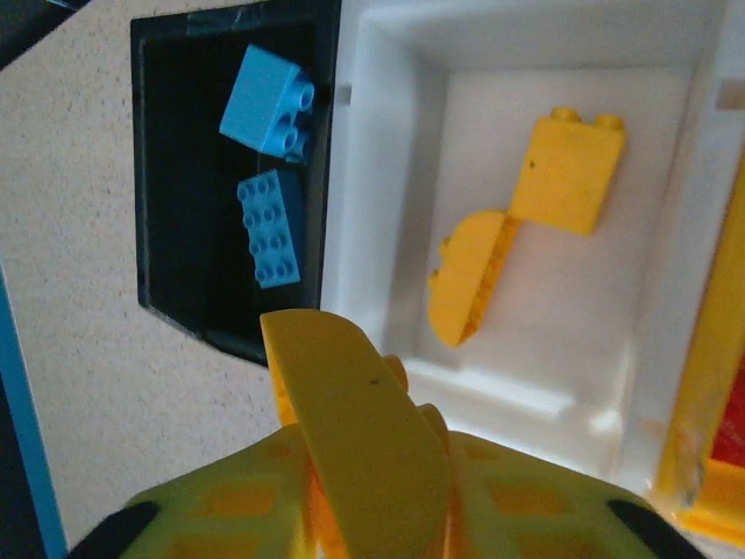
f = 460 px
If the blue lego at [270, 104] started tipping sideways toward the yellow lego at [573, 156], which side of the blue lego at [270, 104], left or right as the camera sees it, would need a brace?
Answer: right
If this image had been mistakenly mirrored left-to-right, on which side of the blue lego at [270, 104] would the yellow lego at [573, 156] appear, left or right?
Answer: left
